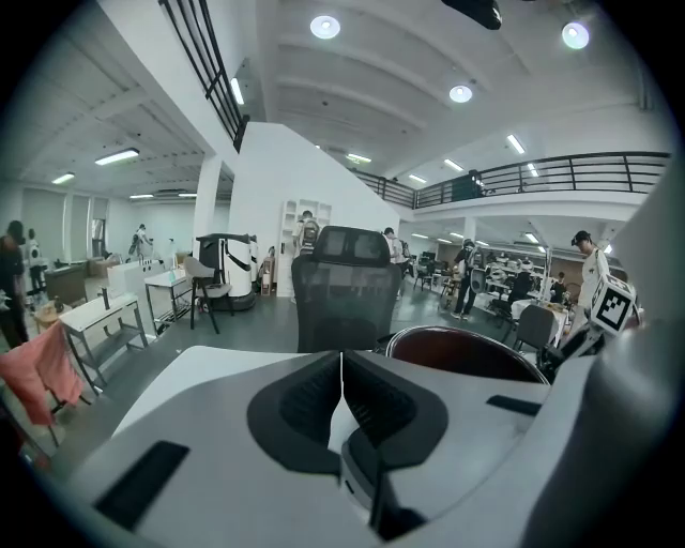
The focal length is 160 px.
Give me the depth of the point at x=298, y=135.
Roughly 2.98 m

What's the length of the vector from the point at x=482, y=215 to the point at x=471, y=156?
Roughly 2.83 m

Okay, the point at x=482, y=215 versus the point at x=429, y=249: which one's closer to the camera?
The point at x=482, y=215

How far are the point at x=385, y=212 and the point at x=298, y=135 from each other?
Roughly 2.77 m

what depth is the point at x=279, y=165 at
Roughly 2.99 m

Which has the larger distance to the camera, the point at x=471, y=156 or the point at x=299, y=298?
The point at x=471, y=156

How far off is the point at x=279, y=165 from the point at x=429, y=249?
Roughly 5.51 m

